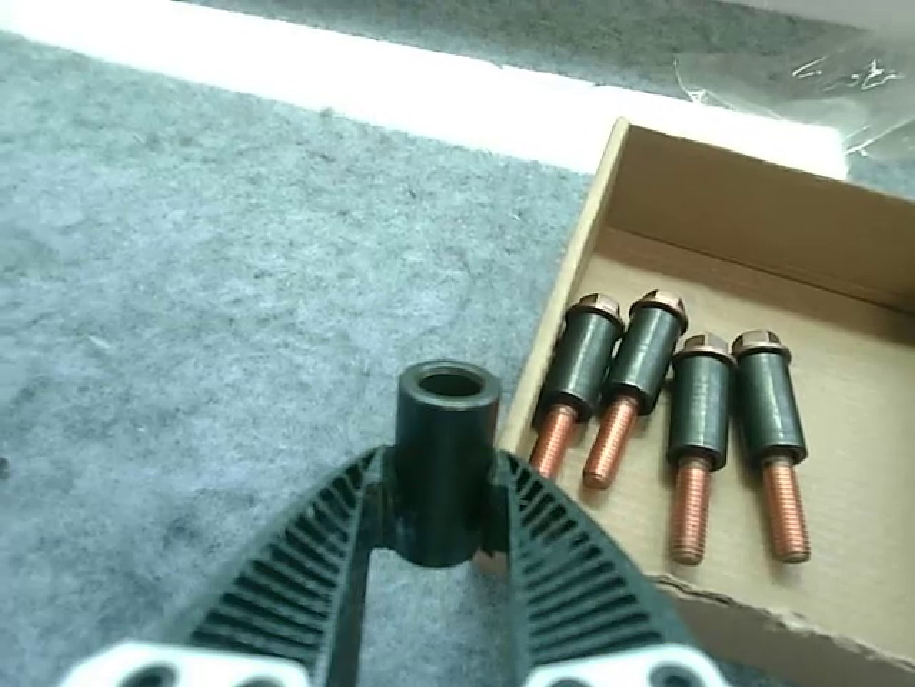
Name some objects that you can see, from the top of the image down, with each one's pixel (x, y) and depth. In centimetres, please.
- clear plastic bag: [861, 86], 33.0 cm
- cardboard box: [828, 266], 24.8 cm
- copper bolt: [556, 431], 19.8 cm
- copper bolt: [601, 468], 19.4 cm
- copper bolt: [691, 505], 18.8 cm
- copper bolt: [791, 543], 18.6 cm

